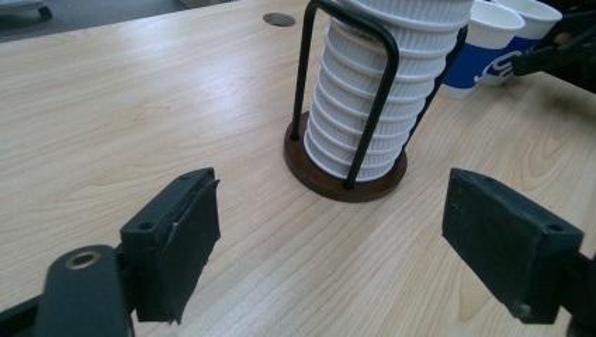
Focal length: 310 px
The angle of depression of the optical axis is 46 degrees.
